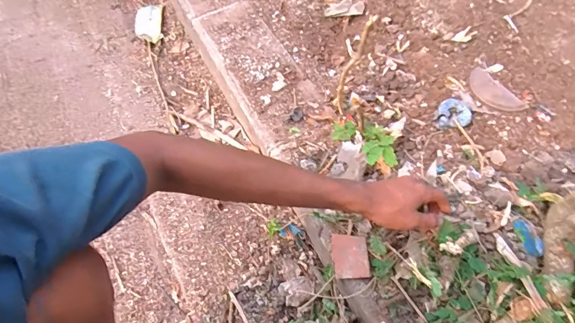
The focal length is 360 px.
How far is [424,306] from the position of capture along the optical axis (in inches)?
19.69

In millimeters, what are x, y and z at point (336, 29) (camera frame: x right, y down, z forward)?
(115, -306, 845)

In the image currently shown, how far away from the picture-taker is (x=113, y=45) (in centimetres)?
102.0

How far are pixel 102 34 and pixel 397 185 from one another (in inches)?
38.95

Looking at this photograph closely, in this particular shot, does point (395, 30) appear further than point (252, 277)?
Yes

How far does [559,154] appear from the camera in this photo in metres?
0.621

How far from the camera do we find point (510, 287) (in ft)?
1.570

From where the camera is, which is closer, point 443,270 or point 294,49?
point 443,270

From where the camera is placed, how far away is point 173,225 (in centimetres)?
70.5

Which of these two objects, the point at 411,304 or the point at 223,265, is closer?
the point at 411,304

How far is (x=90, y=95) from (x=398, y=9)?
0.787 m

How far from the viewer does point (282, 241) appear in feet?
2.212

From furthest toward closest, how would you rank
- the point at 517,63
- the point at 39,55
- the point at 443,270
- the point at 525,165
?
the point at 39,55
the point at 517,63
the point at 525,165
the point at 443,270

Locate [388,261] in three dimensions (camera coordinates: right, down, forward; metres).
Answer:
(0.145, 0.143, 0.521)

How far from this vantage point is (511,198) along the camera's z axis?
53.2 cm

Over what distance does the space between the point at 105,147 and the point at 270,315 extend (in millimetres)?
420

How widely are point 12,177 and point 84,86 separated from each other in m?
0.802

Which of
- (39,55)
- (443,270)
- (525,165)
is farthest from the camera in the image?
(39,55)

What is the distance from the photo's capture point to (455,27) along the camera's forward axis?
0.805m

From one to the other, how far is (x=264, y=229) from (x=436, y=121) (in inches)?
14.65

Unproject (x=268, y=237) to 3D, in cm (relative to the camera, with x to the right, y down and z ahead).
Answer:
(-3.6, 14.2, 67.8)

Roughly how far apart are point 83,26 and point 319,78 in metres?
0.777

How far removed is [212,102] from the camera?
871mm
